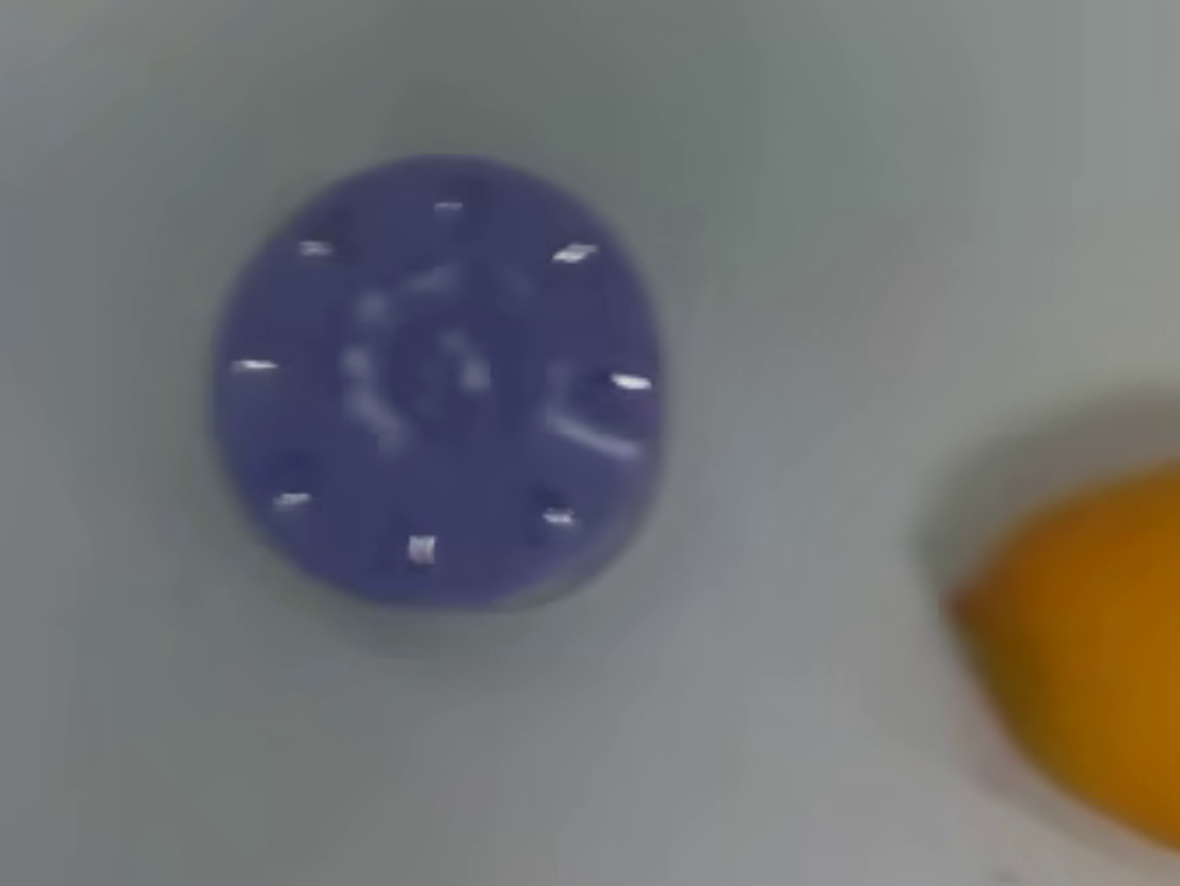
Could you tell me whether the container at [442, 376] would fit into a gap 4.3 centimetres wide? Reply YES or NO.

NO

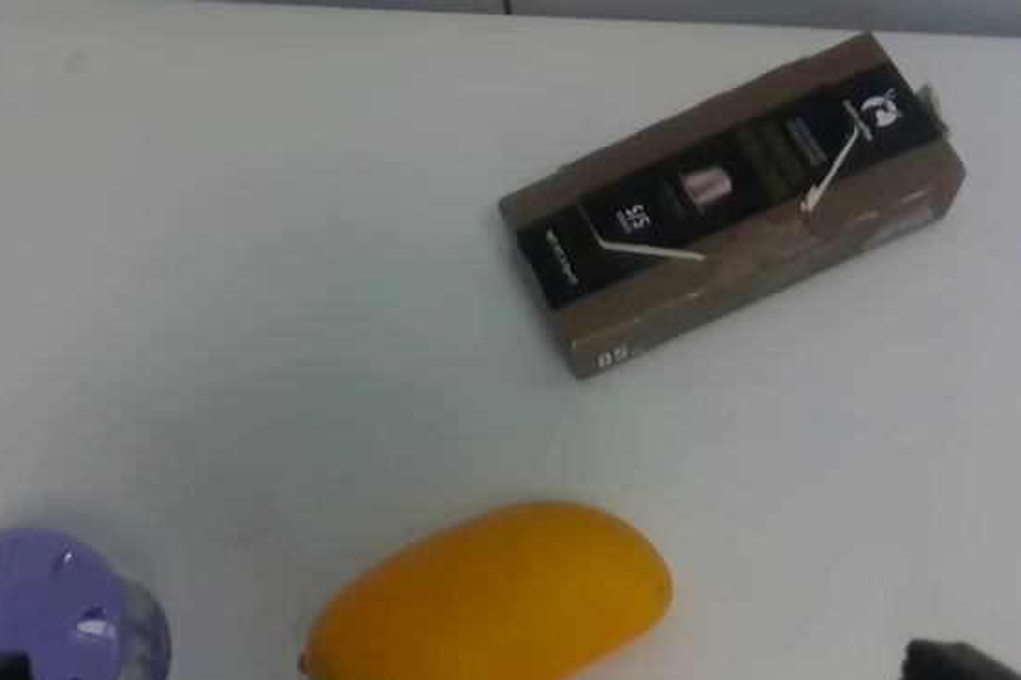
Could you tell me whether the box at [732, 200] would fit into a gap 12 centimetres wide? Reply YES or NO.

YES

